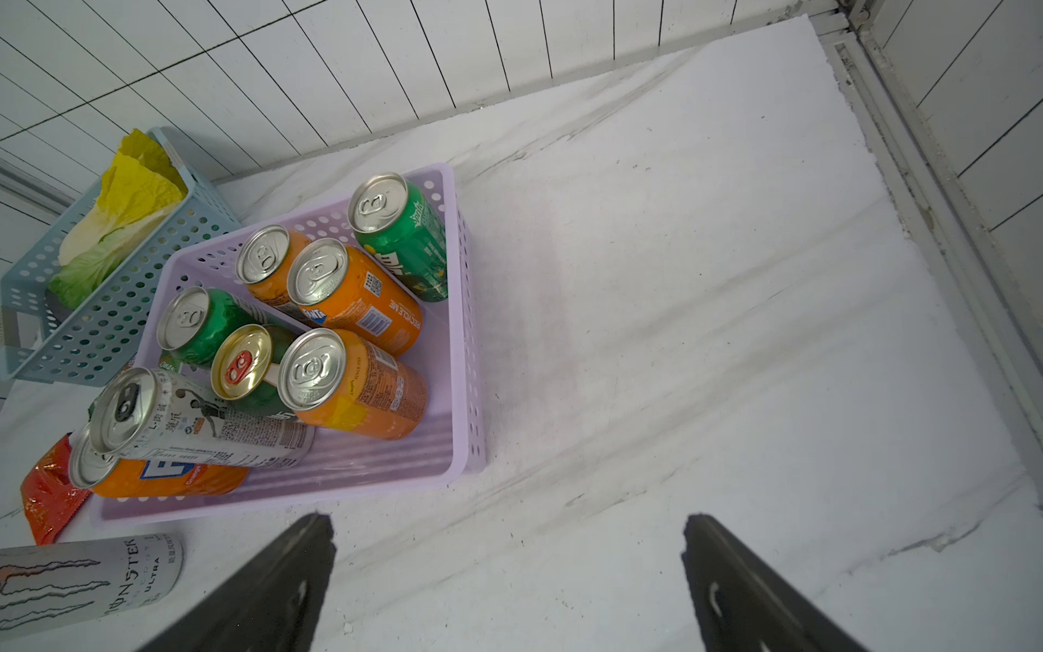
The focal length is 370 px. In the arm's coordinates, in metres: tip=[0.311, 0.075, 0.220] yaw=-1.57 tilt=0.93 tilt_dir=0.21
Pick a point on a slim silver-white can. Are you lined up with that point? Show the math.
Slim silver-white can: pixel (81, 580)
Where the gripper would land if lowered straight down: (582, 519)
Gap right in the image ≈ -0.382 m
Gap up in the image ≈ -0.046 m
Image right, in the arm's axes = (cos(yaw), sin(yaw)) = (cos(-1.57), sin(-1.57)) = (0.001, -1.000)
Image up, in the arm's axes = (-sin(yaw), cos(yaw)) = (1.000, 0.001)
Move = gap right × image right + gap up × image up = -0.382 × (0.001, -1.000) + (-0.046) × (1.000, 0.001) = (-0.046, 0.382) m
Goal = tip + move = (0.311, 0.075) + (-0.046, 0.382) = (0.265, 0.457) m
Length of the move = √((-0.046)² + 0.382²) = 0.385 m
Lined up (within 0.02 m)? 0.385 ≥ 0.02, so no
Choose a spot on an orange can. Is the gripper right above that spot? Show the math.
Orange can: pixel (342, 288)
Where the gripper would land if lowered straight down: (582, 519)
Gap right in the image ≈ -0.155 m
Gap up in the image ≈ 0.143 m
Image right, in the arm's axes = (cos(yaw), sin(yaw)) = (cos(-1.57), sin(-1.57)) = (0.001, -1.000)
Image up, in the arm's axes = (-sin(yaw), cos(yaw)) = (1.000, 0.001)
Move = gap right × image right + gap up × image up = -0.155 × (0.001, -1.000) + 0.143 × (1.000, 0.001) = (0.143, 0.155) m
Goal = tip + move = (0.311, 0.075) + (0.143, 0.155) = (0.454, 0.230) m
Length of the move = √(0.143² + 0.155²) = 0.211 m
Lined up (within 0.02 m)? 0.211 ≥ 0.02, so no
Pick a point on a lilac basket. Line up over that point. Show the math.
Lilac basket: pixel (353, 465)
Where the gripper would land if lowered straight down: (582, 519)
Gap right in the image ≈ -0.208 m
Gap up in the image ≈ 0.039 m
Image right, in the arm's axes = (cos(yaw), sin(yaw)) = (cos(-1.57), sin(-1.57)) = (0.001, -1.000)
Image up, in the arm's axes = (-sin(yaw), cos(yaw)) = (1.000, 0.001)
Move = gap right × image right + gap up × image up = -0.208 × (0.001, -1.000) + 0.039 × (1.000, 0.001) = (0.039, 0.208) m
Goal = tip + move = (0.311, 0.075) + (0.039, 0.208) = (0.350, 0.283) m
Length of the move = √(0.039² + 0.208²) = 0.212 m
Already lined up (within 0.02 m)? 0.212 ≥ 0.02, so no
